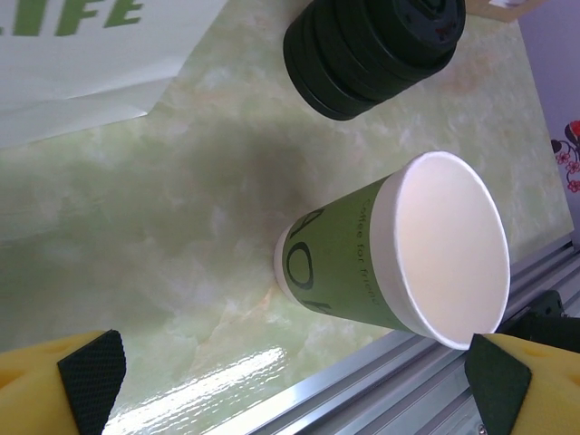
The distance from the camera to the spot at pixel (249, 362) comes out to 210 millimeters.
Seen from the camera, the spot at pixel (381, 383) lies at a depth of 270 millimeters.
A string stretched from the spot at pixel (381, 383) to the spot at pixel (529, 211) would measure 341 millimeters.
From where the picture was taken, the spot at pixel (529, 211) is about 464 millimeters away.
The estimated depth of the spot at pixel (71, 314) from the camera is 164 millimeters.
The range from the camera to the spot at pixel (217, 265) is 209 millimeters.
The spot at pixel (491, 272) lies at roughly 179 millimeters from the camera.
